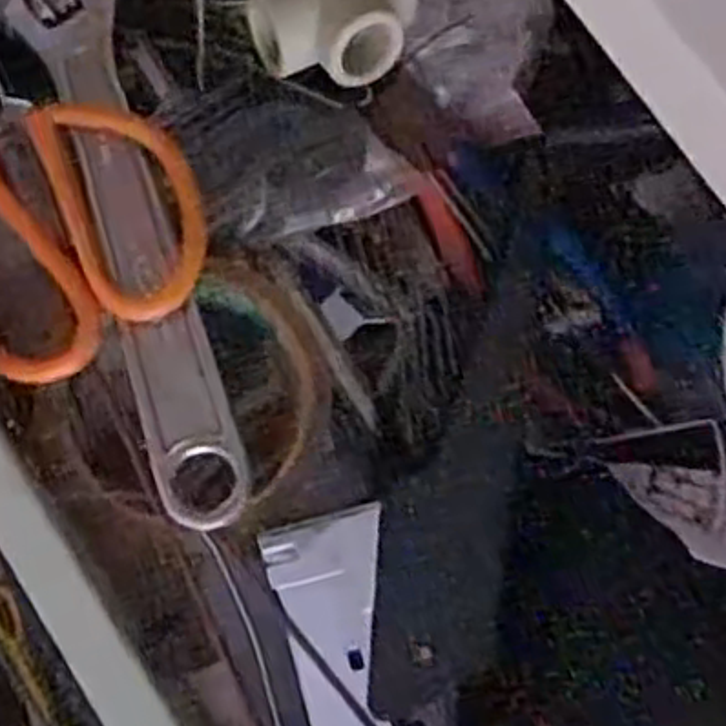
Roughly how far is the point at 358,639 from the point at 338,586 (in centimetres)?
1.7

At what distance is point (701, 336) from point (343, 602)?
0.15 m

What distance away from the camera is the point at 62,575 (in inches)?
12.50

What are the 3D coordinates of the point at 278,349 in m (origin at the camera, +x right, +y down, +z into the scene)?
(-0.028, -0.004, 0.363)

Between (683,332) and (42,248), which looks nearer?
(42,248)

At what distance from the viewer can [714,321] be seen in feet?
1.24

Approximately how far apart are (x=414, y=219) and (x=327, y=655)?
0.15 metres

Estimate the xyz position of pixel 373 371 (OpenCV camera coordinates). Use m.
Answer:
(0.003, 0.003, 0.408)

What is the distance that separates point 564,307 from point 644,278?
28 millimetres

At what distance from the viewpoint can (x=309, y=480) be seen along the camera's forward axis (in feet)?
1.17

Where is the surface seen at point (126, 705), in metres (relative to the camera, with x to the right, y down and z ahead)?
(-0.066, 0.096, 0.316)

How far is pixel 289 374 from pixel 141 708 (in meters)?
0.11

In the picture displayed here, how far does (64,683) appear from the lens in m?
0.36

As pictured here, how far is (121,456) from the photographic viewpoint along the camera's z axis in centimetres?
34.4

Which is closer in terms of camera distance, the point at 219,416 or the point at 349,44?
the point at 219,416

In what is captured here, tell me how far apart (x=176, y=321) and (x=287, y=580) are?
0.285 feet

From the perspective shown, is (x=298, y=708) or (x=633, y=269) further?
(x=633, y=269)

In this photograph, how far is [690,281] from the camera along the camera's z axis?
381 mm

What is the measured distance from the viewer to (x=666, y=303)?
15.11 inches

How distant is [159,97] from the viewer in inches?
15.87

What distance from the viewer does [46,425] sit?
346mm
